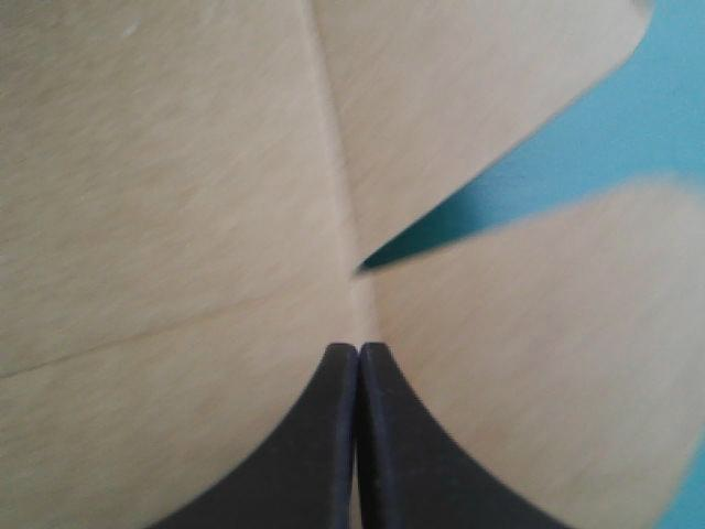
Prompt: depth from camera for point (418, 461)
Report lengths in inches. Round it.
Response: 3 inches

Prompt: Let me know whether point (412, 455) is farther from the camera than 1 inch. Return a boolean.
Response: True

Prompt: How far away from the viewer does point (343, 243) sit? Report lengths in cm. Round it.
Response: 23 centimeters

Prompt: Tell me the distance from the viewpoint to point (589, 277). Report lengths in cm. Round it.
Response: 22 centimeters

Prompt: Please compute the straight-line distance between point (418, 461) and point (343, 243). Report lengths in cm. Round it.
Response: 15 centimeters

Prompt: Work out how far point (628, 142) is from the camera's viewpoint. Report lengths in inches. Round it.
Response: 10 inches

